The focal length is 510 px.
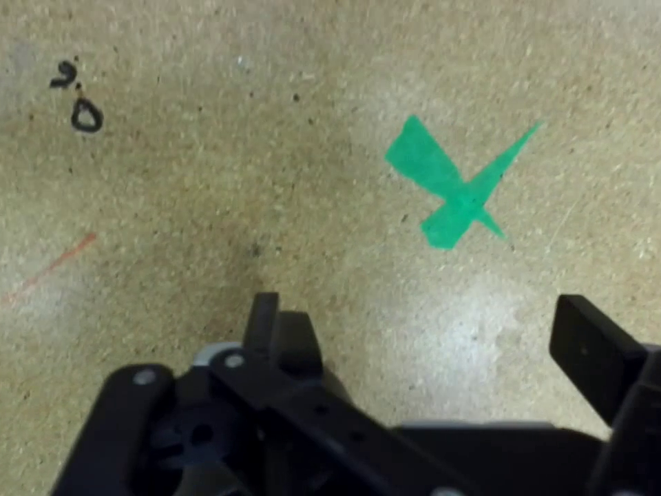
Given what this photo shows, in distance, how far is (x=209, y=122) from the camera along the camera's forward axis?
226 millimetres

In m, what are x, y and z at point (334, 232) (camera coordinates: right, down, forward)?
(0.002, -0.008, 0.246)

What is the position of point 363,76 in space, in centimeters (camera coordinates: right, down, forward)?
(1.5, -7.8, 23.1)

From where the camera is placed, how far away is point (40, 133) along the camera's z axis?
217mm

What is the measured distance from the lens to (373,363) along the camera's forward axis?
10.41 inches

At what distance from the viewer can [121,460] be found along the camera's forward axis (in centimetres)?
8.4

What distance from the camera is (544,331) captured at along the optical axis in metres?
0.275

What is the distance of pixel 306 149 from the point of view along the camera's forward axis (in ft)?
0.770

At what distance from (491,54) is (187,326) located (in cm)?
19.4

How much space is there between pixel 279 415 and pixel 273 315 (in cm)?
5.1

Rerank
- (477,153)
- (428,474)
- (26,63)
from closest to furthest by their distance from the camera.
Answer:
1. (428,474)
2. (26,63)
3. (477,153)

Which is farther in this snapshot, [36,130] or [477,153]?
[477,153]

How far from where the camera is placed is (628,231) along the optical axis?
0.879ft

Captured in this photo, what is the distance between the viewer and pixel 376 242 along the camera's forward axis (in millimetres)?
250

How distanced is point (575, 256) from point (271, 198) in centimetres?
16.2

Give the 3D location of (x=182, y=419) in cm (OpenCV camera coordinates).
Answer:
(-3.2, 3.7, 10.9)

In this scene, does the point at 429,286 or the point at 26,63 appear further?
the point at 429,286

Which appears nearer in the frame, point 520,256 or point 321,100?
point 321,100

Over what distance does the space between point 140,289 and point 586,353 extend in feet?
0.619

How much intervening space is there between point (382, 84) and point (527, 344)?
15.8 cm

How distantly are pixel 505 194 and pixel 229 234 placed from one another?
0.138 m

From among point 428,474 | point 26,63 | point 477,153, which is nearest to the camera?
point 428,474

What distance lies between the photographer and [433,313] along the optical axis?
10.36 inches
